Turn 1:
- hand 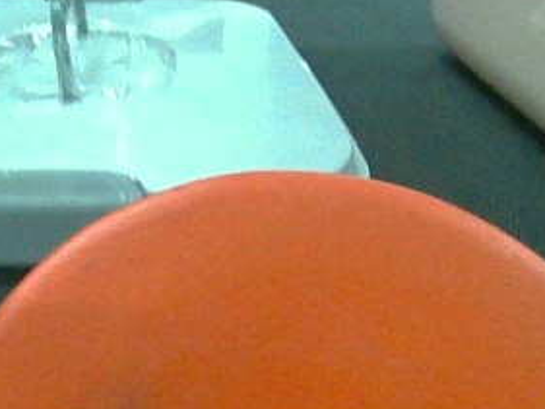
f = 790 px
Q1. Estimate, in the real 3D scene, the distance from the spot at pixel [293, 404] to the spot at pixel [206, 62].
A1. around 36.0 cm

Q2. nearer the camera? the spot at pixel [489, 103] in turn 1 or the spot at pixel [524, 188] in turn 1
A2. the spot at pixel [524, 188] in turn 1

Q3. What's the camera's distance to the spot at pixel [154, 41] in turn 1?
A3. around 44.6 cm

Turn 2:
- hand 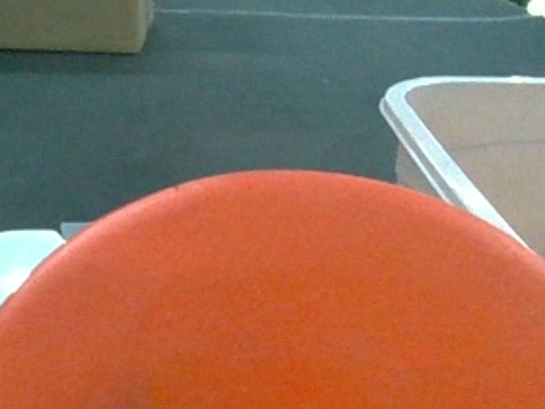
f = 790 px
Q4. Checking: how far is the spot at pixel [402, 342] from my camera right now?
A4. around 6.7 cm

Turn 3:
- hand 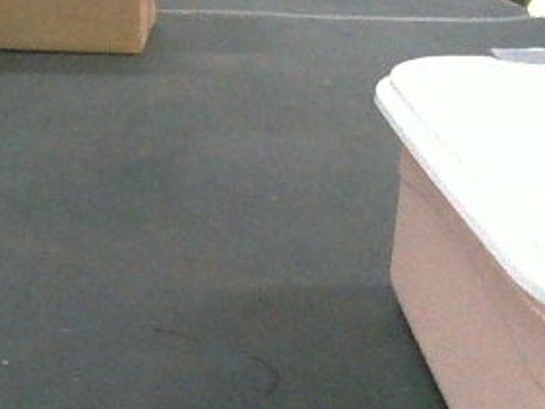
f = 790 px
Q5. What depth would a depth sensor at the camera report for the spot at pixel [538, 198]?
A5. around 33.1 cm

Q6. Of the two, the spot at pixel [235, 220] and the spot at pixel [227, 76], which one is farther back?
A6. the spot at pixel [227, 76]

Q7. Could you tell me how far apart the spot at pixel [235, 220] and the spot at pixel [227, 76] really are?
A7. around 46.5 cm

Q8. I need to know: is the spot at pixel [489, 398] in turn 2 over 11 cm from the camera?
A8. no

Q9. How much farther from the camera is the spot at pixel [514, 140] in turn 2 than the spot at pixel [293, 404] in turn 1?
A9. 49.6 cm

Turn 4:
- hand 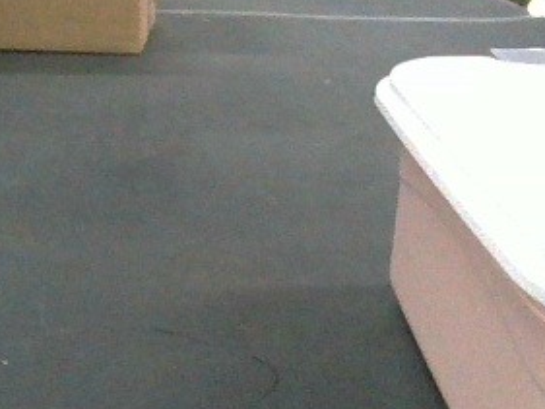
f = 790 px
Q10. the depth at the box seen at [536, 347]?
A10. around 32.5 cm

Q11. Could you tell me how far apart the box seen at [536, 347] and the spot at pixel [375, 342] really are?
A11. around 20.1 cm

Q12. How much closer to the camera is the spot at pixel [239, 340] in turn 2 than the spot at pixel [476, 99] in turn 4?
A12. 40.1 cm

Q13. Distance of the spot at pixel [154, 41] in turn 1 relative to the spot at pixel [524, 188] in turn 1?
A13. around 22.3 cm

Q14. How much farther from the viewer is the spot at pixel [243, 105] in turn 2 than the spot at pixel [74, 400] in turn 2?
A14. around 93.7 cm

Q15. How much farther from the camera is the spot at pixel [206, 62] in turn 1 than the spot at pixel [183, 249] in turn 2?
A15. 34.2 cm

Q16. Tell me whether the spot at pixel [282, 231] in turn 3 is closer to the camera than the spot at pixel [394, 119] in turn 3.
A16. no

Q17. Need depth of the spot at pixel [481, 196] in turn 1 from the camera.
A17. around 31.3 cm

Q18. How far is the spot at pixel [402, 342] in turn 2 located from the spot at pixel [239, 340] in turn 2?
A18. around 1.4 cm

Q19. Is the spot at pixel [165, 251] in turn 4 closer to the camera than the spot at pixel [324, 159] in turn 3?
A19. yes

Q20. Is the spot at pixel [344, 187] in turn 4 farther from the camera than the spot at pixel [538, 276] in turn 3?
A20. yes

